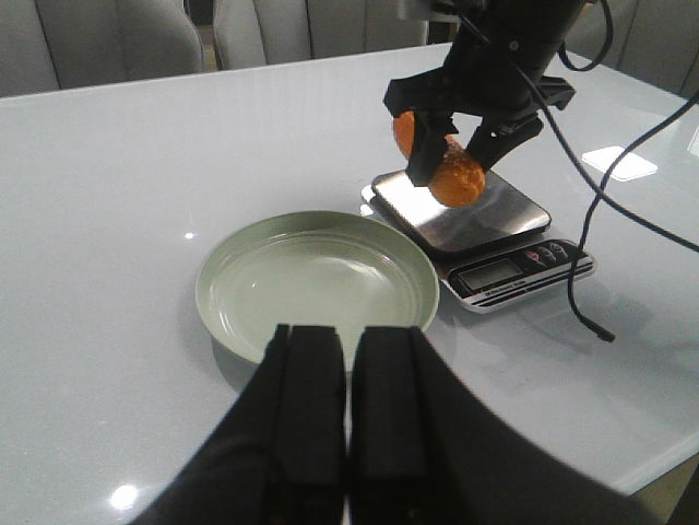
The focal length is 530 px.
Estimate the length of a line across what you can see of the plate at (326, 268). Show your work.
True size ≈ 19.3 cm
Edge pixels: (197, 279), (437, 298)
Size in the image = √((437 - 197)² + (298 - 279)²) = 241 px
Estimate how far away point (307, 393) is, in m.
0.090
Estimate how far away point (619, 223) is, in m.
0.576
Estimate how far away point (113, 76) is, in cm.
103.6
